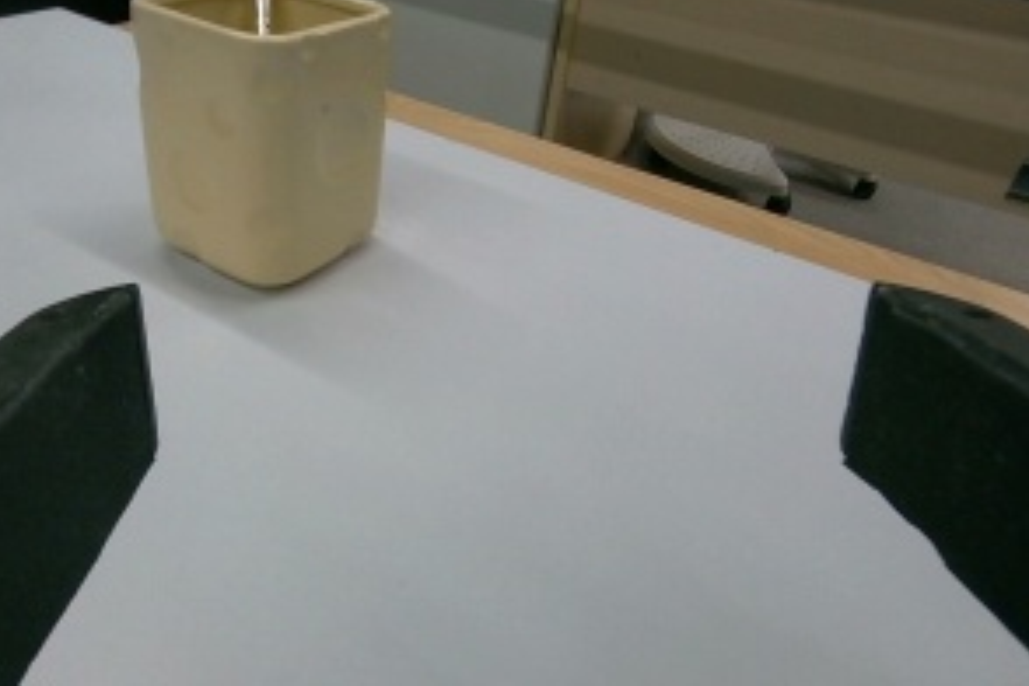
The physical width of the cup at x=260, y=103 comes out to 10 centimeters.
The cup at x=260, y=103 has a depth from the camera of 27 centimeters.
